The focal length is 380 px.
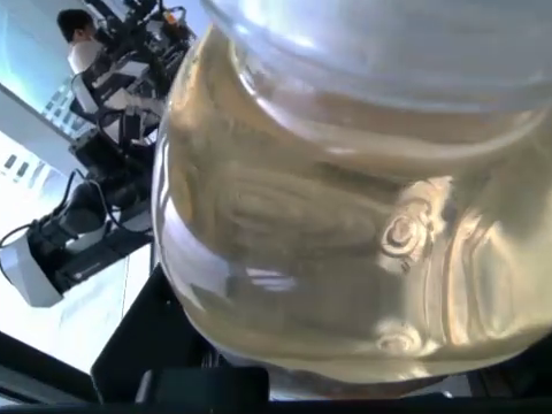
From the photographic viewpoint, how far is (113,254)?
1.915 feet

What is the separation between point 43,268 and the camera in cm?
57.0

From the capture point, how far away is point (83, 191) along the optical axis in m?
0.552

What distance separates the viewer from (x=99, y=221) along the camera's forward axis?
22.00 inches

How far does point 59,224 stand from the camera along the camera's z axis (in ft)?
1.840
